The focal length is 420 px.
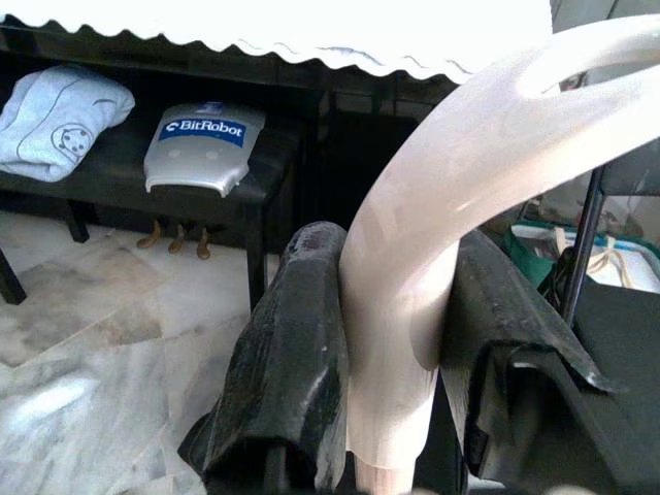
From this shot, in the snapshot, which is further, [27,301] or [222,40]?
[27,301]

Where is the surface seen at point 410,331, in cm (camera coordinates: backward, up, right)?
(-7.1, -1.5, 1.3)

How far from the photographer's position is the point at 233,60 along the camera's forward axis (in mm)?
623

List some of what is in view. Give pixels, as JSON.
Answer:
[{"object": "dustpan handle", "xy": [432, 237]}]

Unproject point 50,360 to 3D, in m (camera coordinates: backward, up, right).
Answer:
(-0.914, -0.258, -0.620)

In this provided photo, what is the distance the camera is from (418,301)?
6.8 cm

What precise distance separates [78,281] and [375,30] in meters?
0.975

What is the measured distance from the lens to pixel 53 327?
0.975 m

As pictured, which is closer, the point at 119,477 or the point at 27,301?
the point at 119,477

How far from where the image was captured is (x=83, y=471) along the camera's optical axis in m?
0.762

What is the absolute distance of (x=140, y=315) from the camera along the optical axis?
1.023m

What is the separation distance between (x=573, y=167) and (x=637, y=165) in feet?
1.954

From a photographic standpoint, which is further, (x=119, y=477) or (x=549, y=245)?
(x=549, y=245)

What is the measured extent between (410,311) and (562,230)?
1.123 meters

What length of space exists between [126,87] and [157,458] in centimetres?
70.7

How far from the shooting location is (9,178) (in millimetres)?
733

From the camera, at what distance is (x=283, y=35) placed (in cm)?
58.7

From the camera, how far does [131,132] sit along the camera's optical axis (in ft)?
2.569
